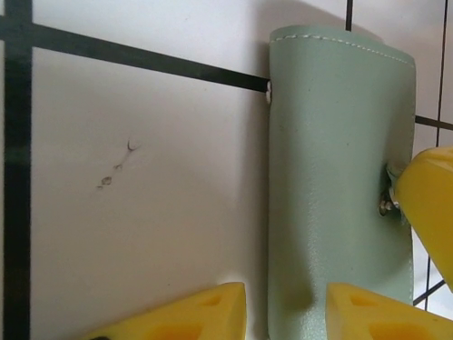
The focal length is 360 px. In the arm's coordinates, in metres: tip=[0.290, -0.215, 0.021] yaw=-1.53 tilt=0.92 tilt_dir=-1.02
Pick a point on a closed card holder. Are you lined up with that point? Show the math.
Closed card holder: at (341, 175)
Where the gripper would land if lowered vertically: (274, 294)
Gap right in the image: about 0.019 m
Gap up in the image: about 0.031 m
Image right, in the arm's axes = (cos(yaw), sin(yaw)) = (cos(-1.53), sin(-1.53)) = (0.041, -0.999)
Image up, in the arm's axes = (-sin(yaw), cos(yaw)) = (0.999, 0.041)
Move = gap right * image right + gap up * image up = 0.019 * (0.041, -0.999) + 0.031 * (0.999, 0.041) = (0.032, -0.018) m
Target = tip + move = (0.290, -0.215) + (0.032, -0.018) = (0.322, -0.233) m
Distance to move = sqrt(0.032^2 + (-0.018)^2) = 0.037 m
Lined up (within 0.02 m)? 0.037 >= 0.02, so no
